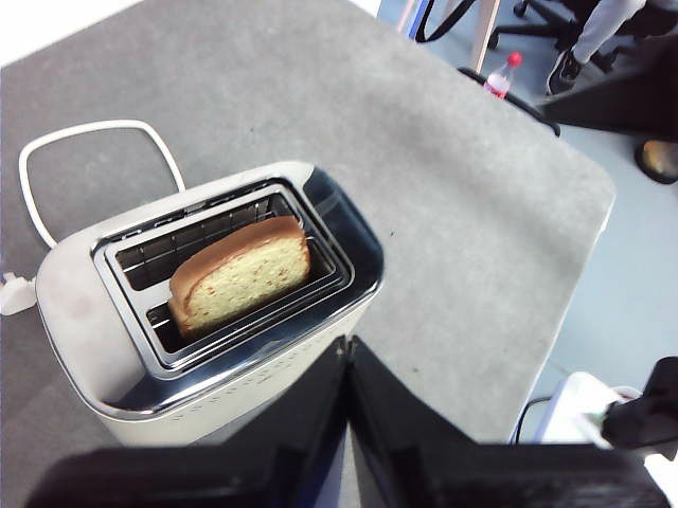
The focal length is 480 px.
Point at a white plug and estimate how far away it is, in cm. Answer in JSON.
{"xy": [17, 291], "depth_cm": 47.1}
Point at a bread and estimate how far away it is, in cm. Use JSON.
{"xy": [260, 261], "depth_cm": 35.6}
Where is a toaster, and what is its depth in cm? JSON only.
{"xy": [161, 388], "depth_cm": 31.4}
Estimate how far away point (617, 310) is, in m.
1.92
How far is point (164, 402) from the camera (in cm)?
31.1
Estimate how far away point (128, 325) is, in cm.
32.9
